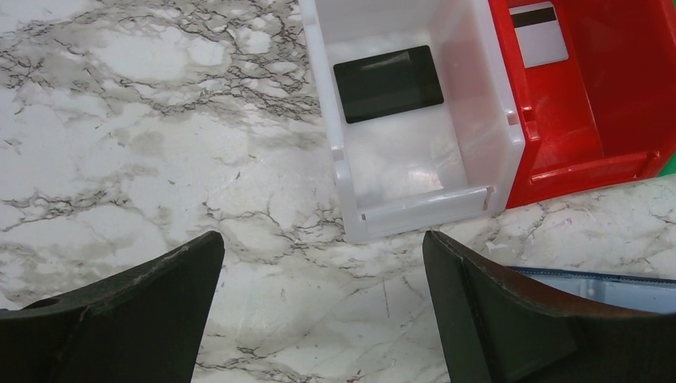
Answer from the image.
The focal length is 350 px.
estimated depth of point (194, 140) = 0.29 m.
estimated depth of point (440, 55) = 0.29 m.
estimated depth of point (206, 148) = 0.29 m.
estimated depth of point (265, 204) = 0.28 m.
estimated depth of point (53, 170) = 0.28 m.
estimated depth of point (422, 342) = 0.28 m.
